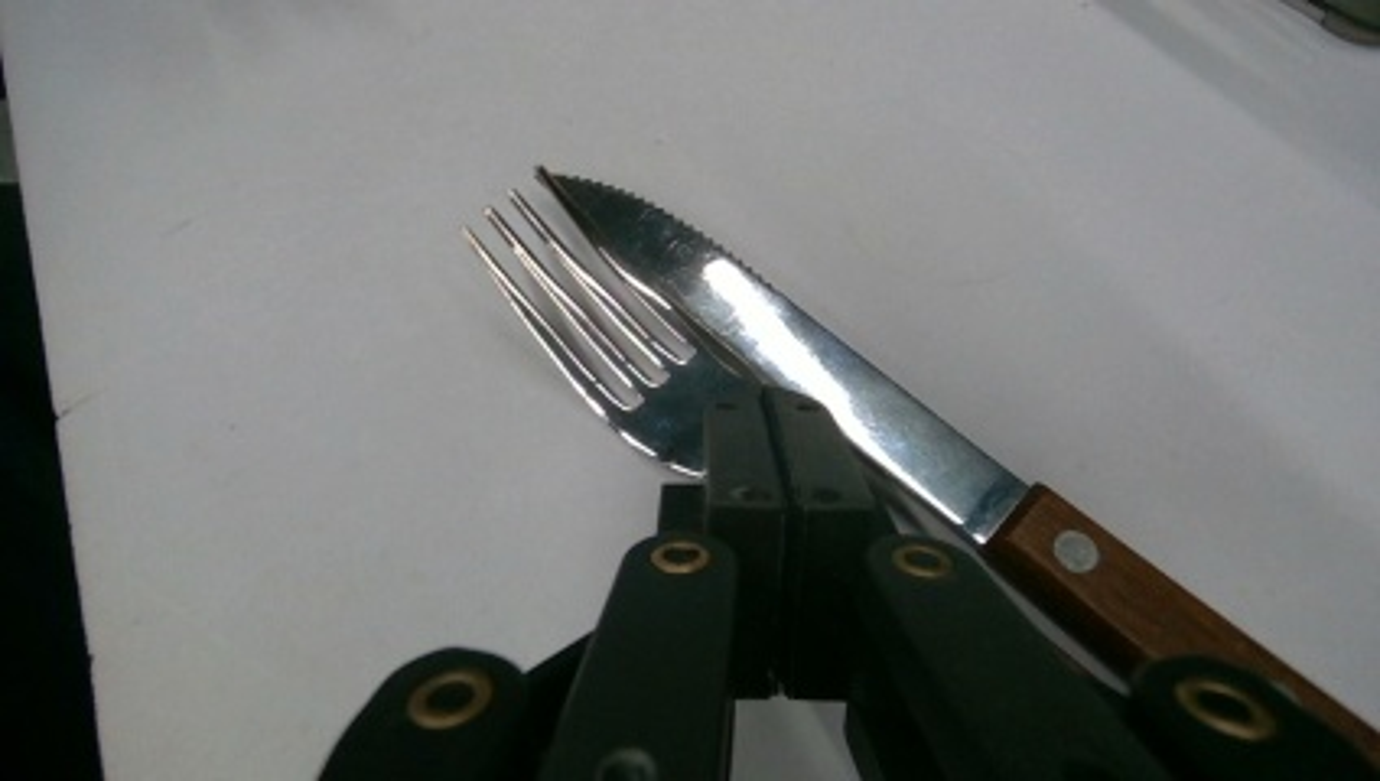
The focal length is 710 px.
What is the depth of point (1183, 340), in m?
0.119
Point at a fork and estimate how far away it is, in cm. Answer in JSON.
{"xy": [649, 392], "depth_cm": 11.2}
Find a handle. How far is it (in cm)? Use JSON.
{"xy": [1124, 610], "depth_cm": 9.2}
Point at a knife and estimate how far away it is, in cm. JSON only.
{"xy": [1085, 577], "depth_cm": 9.5}
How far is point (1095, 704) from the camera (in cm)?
5.0
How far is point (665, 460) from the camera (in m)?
0.108
